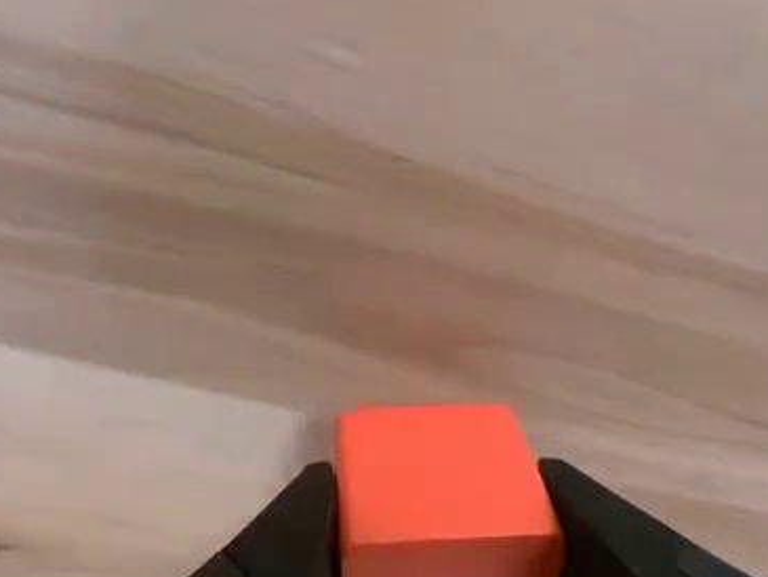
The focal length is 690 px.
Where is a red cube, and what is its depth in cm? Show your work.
Location: (442, 540)
Edge pixels: (341, 547), (560, 538)
Span in the image = sqrt((560 - 341)^2 + (547 - 538)^2) = 219 px
Real span ≈ 2.7 cm
Depth = focal length * real span / span in the image = 690 * 2.7 / 219 = 8.5 cm
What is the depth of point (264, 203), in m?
0.114
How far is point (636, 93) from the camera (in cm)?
10.7
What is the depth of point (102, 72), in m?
0.103
